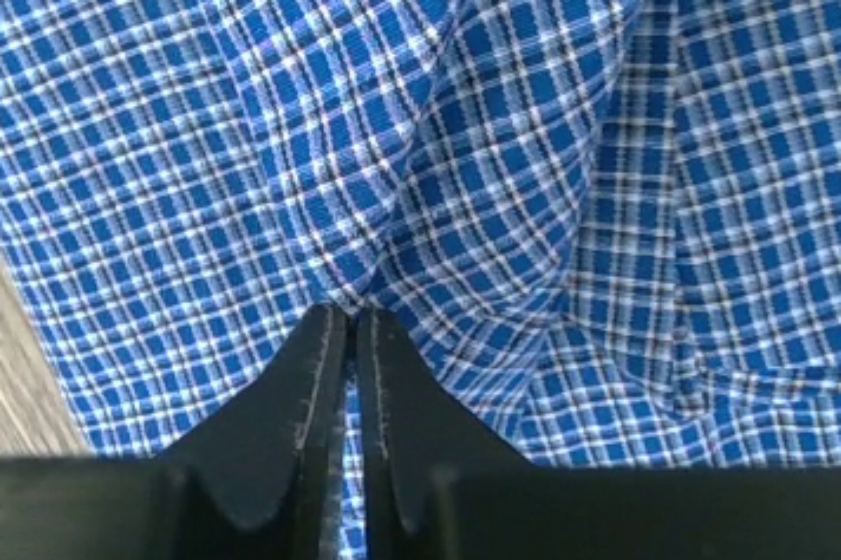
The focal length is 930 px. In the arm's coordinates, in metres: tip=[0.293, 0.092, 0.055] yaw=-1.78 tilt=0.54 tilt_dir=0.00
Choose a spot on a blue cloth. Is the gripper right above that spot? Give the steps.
Blue cloth: pixel (631, 15)
Going straight down, the gripper lands at: (354, 307)
Gap right in the image ≈ 0.042 m
Gap up in the image ≈ 0.049 m
Image right, in the arm's axes = (cos(yaw), sin(yaw)) = (cos(-1.78), sin(-1.78)) = (-0.208, -0.978)
Image up, in the arm's axes = (-sin(yaw), cos(yaw)) = (0.978, -0.208)
Move = gap right * image right + gap up * image up = 0.042 * (-0.208, -0.978) + 0.049 * (0.978, -0.208) = (0.039, -0.051) m
Target = tip + move = (0.293, 0.092) + (0.039, -0.051) = (0.332, 0.041) m
Length of the move = sqrt(0.039^2 + (-0.051)^2) = 0.064 m
Lined up (within 0.02 m)? 0.064 >= 0.02, so no
